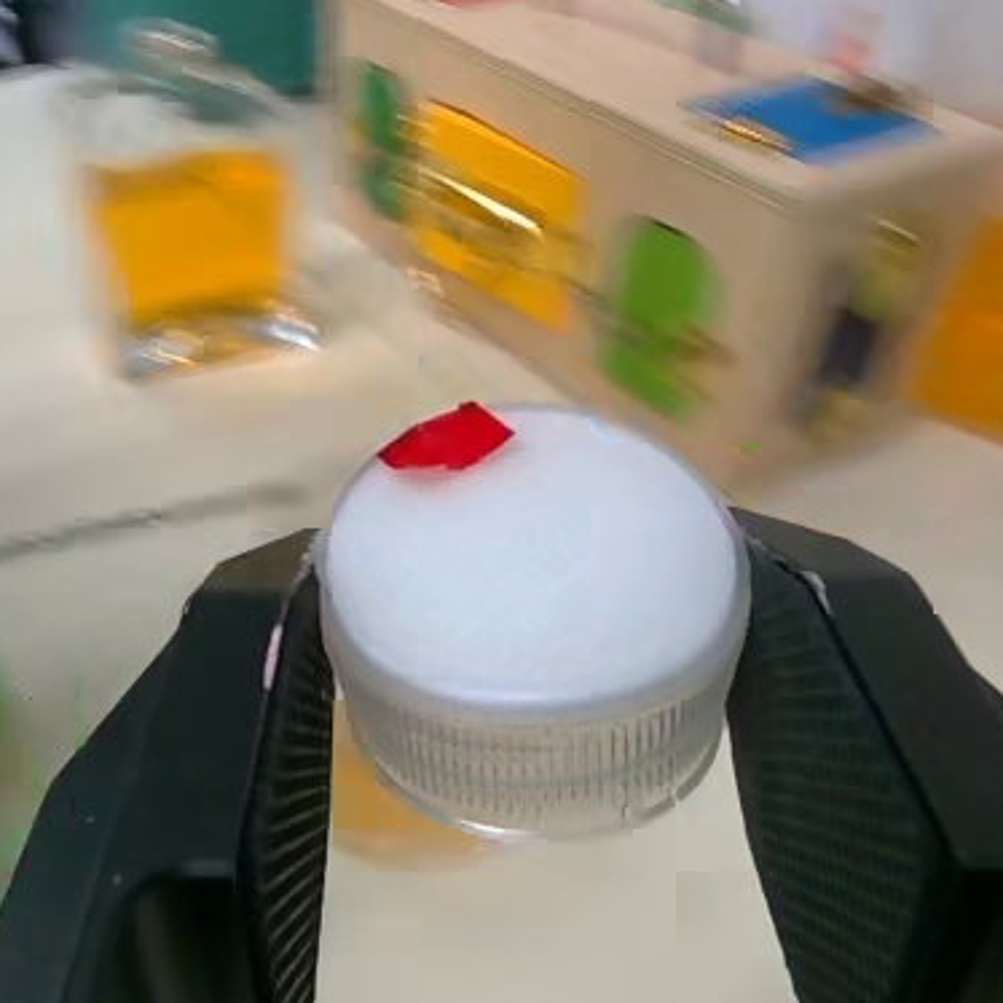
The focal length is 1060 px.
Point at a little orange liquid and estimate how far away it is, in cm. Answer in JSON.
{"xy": [231, 258], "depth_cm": 46.3}
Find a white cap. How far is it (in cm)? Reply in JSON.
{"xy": [535, 607], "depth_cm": 7.8}
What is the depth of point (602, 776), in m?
0.079
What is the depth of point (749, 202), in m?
0.350
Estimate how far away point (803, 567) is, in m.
0.079
